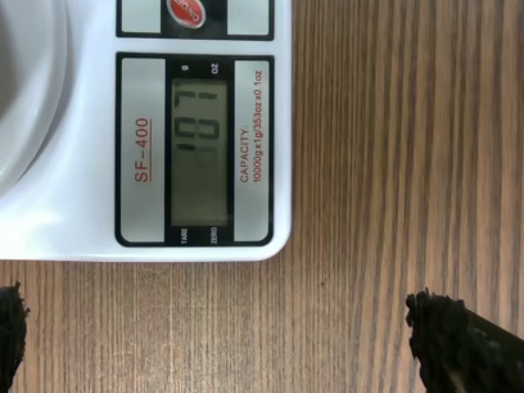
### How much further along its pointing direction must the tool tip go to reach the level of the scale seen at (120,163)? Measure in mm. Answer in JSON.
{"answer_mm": 60}

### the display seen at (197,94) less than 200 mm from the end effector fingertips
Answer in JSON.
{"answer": true}

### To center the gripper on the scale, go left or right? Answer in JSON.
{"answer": "left"}

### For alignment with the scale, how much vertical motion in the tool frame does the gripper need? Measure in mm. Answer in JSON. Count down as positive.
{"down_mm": -9}

